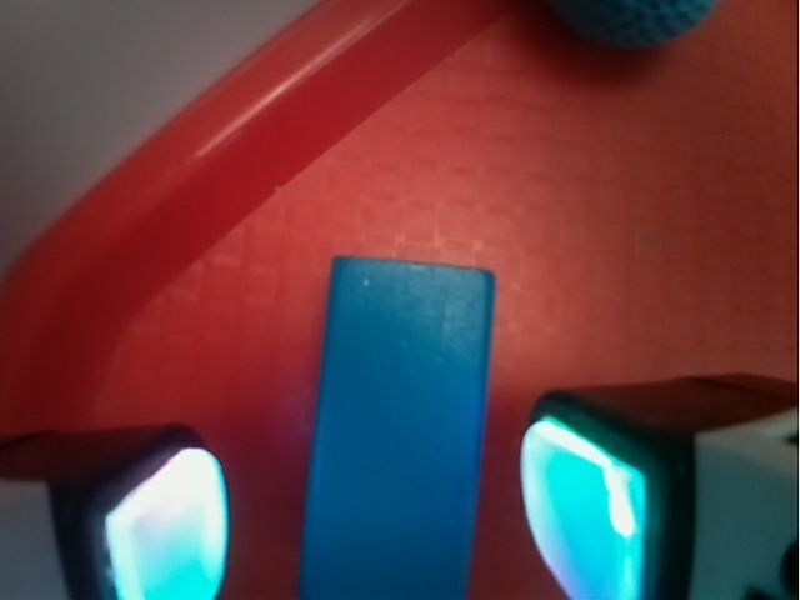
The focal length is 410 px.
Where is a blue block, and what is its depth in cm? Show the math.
Pixel: (401, 409)
Endpoints: (315, 426), (482, 443)
Apparent size = √((482 - 315)² + (443 - 426)²) = 168 px
Real size ≈ 3.0 cm
Distance = focal length × real size / apparent size = 410 × 3.0 / 168 = 7.3 cm
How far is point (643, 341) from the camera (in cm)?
8.8
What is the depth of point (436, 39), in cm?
8.7
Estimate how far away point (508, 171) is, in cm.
9.0
